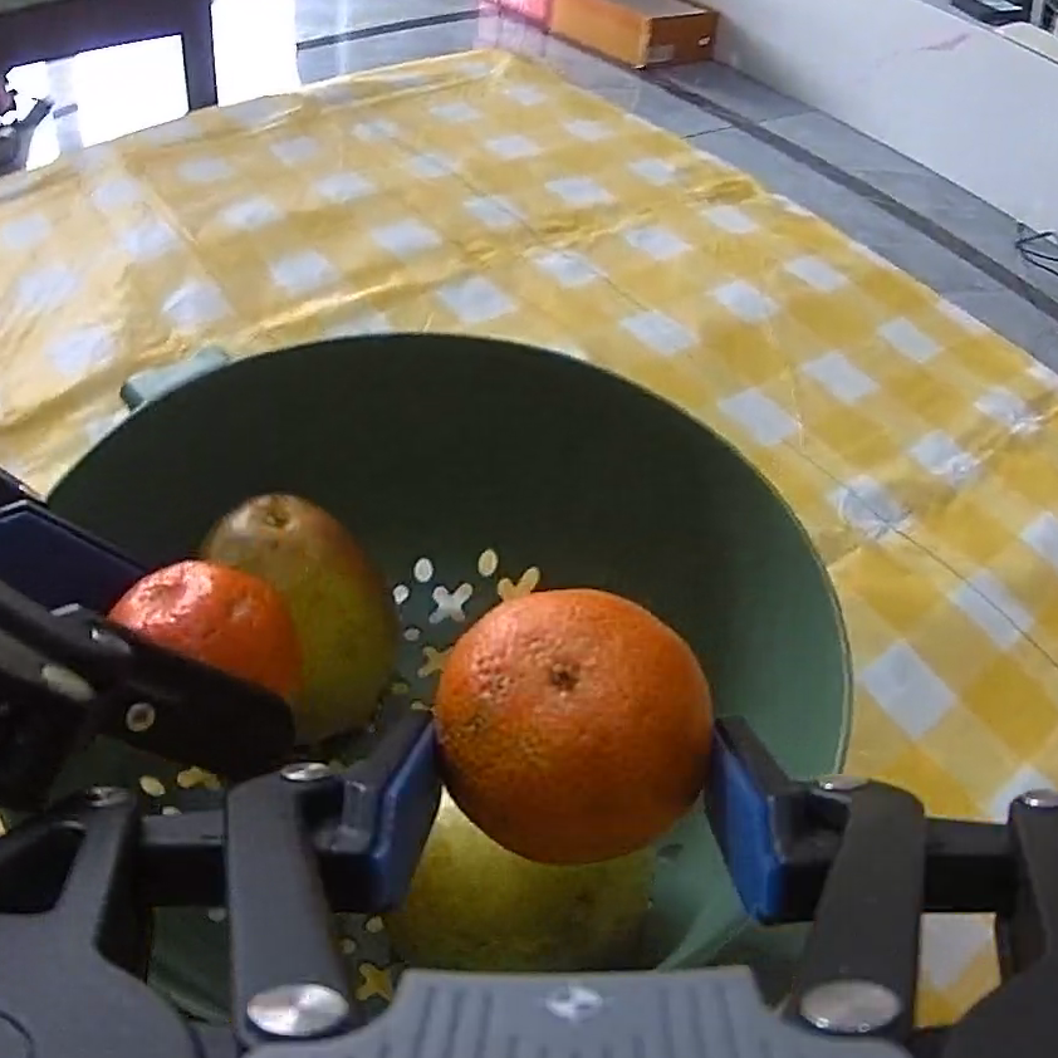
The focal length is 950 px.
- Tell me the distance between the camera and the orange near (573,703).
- The depth is 5.1 inches.
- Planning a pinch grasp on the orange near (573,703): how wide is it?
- 1.6 inches or so.
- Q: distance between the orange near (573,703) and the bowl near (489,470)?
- 6.3 inches or so.
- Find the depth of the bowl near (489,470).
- Depth: 11.1 inches.
